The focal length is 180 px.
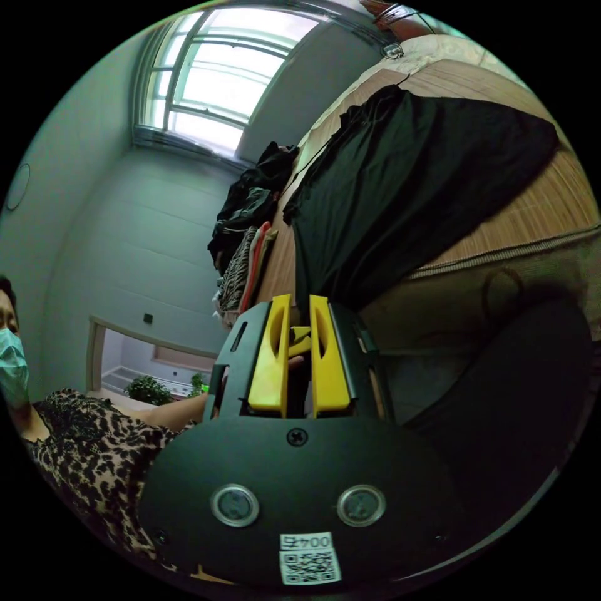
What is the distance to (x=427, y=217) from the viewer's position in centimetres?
19.8

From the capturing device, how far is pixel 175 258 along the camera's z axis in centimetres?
216.7

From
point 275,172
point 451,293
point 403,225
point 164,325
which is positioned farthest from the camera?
point 164,325

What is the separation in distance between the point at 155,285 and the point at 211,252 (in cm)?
133.0

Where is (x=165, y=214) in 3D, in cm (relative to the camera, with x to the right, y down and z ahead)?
(-219.5, -145.6, 208.7)

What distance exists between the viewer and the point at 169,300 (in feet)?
6.867

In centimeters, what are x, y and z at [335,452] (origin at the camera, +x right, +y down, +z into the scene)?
(1.0, 4.4, 4.1)

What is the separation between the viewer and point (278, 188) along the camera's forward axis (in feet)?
3.985

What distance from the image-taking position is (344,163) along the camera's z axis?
0.475 metres

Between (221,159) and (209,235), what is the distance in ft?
5.079

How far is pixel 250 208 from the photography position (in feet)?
3.893

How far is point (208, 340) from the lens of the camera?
234.1 cm

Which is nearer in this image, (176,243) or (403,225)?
(403,225)

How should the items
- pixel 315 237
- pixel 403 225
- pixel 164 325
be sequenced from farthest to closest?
pixel 164 325 → pixel 315 237 → pixel 403 225

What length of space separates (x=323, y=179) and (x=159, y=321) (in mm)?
2640

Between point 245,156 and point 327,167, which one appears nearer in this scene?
point 327,167

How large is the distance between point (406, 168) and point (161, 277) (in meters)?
2.890

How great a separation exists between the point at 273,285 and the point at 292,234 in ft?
0.756

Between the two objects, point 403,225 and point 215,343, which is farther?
point 215,343

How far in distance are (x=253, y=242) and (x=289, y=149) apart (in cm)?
132.8

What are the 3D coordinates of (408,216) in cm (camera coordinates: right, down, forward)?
(16.7, -13.9, 22.4)

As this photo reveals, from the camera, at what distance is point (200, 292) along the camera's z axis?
2325 mm

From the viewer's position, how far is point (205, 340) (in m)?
2.313
